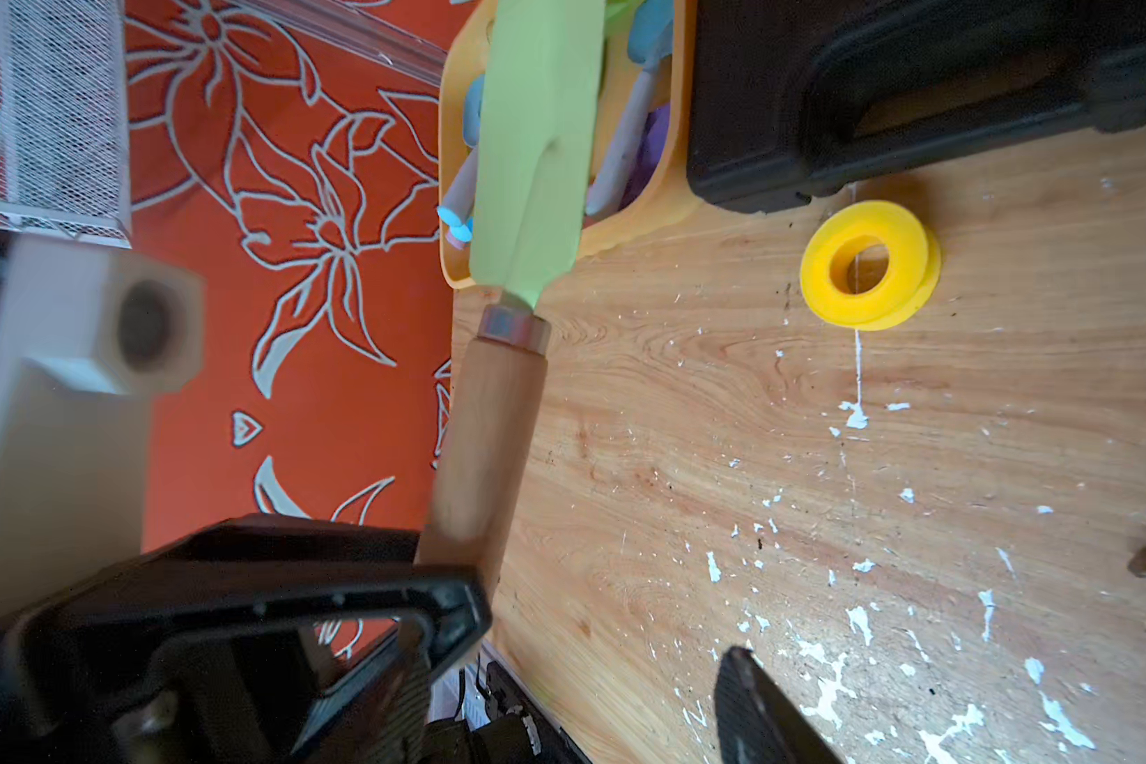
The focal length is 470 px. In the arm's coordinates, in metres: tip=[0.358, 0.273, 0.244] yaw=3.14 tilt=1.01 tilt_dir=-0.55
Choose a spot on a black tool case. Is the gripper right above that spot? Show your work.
Black tool case: pixel (840, 91)
Where the gripper would land: (948, 520)
Error right in the picture ≈ -0.031 m
Error up in the picture ≈ 0.193 m
Picture right, in the arm's axes = (cos(yaw), sin(yaw)) = (cos(3.14), sin(3.14)) = (-1.000, 0.002)
Picture up, in the arm's axes = (-sin(yaw), cos(yaw)) = (-0.002, -1.000)
Move = error right · picture right + error up · picture up = -0.031 · (-1.000, 0.002) + 0.193 · (-0.002, -1.000) = (0.031, -0.193) m
Goal = tip + move = (0.358, 0.273) + (0.031, -0.193) = (0.389, 0.080) m
Distance to move = √(0.031² + (-0.193)²) = 0.195 m
Lined up (within 0.02 m)? 0.195 ≥ 0.02, so no
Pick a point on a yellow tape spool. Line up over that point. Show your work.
Yellow tape spool: pixel (873, 222)
Where the gripper would land: (948, 520)
Error right in the picture ≈ -0.024 m
Error up in the picture ≈ 0.137 m
Picture right, in the arm's axes = (cos(yaw), sin(yaw)) = (cos(3.14), sin(3.14)) = (-1.000, 0.002)
Picture up, in the arm's axes = (-sin(yaw), cos(yaw)) = (-0.002, -1.000)
Move = error right · picture right + error up · picture up = -0.024 · (-1.000, 0.002) + 0.137 · (-0.002, -1.000) = (0.024, -0.137) m
Goal = tip + move = (0.358, 0.273) + (0.024, -0.137) = (0.382, 0.136) m
Distance to move = √(0.024² + (-0.137)²) = 0.139 m
Already lined up (within 0.02 m)? 0.139 ≥ 0.02, so no
